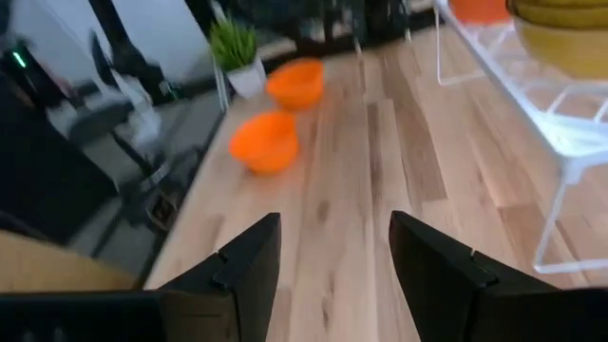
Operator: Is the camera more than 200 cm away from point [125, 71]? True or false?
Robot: false
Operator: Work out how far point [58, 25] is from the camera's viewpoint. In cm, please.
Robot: 241 cm
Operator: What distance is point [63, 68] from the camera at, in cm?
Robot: 249 cm
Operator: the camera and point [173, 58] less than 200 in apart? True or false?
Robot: true
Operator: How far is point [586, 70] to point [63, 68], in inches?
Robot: 128 in
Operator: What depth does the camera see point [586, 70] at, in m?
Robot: 0.19 m
